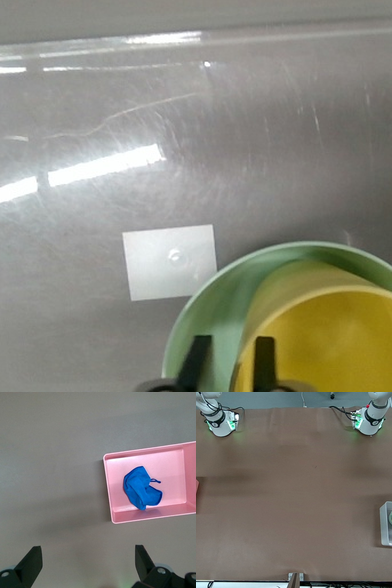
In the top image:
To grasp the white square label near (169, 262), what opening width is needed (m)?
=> 0.04 m
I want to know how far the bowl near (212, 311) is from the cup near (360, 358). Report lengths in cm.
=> 7 cm
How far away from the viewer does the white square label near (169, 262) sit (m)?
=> 0.22 m
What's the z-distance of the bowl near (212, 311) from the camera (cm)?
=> 21 cm
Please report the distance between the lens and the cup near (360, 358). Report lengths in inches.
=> 8 in
